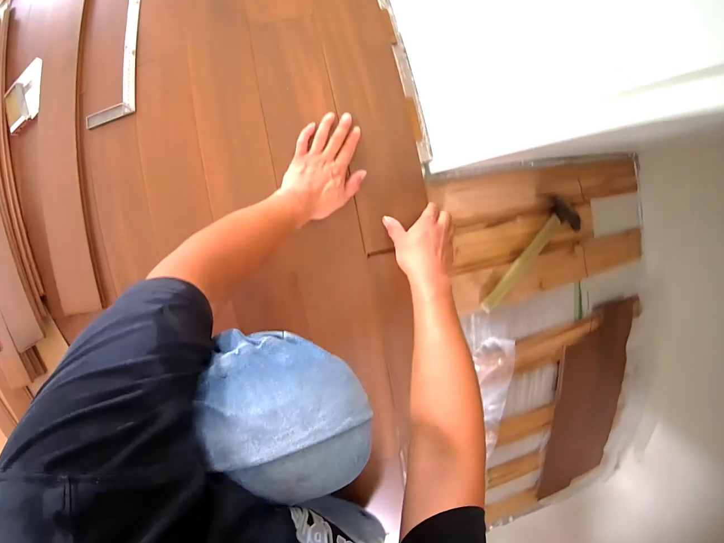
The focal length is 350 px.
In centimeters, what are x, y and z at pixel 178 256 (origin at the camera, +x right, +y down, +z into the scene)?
(-18.3, -1.5, 31.5)

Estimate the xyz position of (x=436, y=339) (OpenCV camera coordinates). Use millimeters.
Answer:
(98, 88, 441)

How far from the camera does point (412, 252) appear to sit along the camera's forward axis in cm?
51.8

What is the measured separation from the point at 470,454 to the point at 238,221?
14.70 inches

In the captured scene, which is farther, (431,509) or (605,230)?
(605,230)

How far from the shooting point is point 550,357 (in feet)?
2.402

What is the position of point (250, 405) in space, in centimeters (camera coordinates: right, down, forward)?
(-7.6, 9.4, 22.2)

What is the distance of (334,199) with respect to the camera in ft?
1.793

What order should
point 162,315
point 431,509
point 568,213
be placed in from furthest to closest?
point 568,213, point 431,509, point 162,315

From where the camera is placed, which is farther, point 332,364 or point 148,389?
point 332,364

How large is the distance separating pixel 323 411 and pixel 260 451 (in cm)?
5.3

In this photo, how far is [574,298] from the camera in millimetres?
718

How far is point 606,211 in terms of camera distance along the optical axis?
26.63 inches

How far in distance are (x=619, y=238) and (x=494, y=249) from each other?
0.391 meters

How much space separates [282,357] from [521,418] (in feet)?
2.456

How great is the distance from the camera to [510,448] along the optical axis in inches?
30.42

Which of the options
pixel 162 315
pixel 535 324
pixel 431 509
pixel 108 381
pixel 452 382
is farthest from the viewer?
pixel 535 324

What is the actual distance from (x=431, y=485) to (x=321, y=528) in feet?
0.411

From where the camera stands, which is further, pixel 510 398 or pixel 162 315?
pixel 510 398

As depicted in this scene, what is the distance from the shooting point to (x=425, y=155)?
60.9cm

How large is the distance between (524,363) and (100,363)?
0.788m

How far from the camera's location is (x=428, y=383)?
1.345 feet

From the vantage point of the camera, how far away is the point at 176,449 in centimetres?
16.5
